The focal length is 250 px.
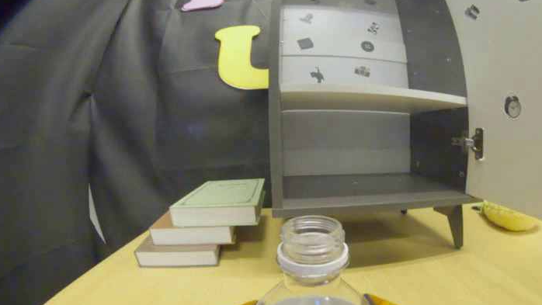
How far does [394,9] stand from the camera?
0.620m

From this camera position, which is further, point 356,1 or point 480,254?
point 356,1

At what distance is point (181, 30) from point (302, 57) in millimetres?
567

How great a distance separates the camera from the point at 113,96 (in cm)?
83.9

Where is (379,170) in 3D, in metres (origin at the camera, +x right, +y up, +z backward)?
(0.303, -0.052, -0.648)

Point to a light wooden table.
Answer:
(516, 292)

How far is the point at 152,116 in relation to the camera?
2.793ft

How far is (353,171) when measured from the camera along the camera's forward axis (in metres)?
0.656

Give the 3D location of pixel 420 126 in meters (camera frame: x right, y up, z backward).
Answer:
(0.385, 0.090, -0.566)

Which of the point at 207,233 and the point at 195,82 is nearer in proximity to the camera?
the point at 207,233

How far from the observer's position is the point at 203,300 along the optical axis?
1.053ft

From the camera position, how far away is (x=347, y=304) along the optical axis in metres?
0.090

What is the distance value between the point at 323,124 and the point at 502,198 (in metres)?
0.479

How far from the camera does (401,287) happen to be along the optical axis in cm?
30.0

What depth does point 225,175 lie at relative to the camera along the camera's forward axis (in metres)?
0.850

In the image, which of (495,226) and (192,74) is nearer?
(495,226)

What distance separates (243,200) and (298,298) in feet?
1.353

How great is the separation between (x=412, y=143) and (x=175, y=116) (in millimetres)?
784
